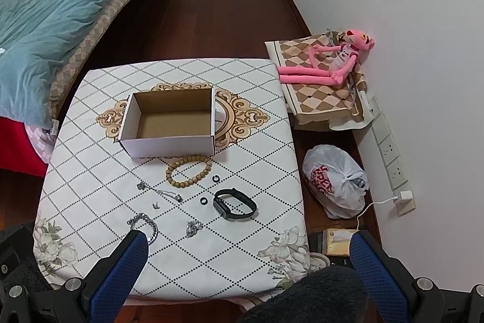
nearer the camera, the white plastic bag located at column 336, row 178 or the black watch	the black watch
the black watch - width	7.1 cm
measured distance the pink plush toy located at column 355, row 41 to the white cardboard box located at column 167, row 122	74.0 cm
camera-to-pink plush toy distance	76.5 cm
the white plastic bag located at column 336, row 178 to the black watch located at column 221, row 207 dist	49.8 cm
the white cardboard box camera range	50.6 cm
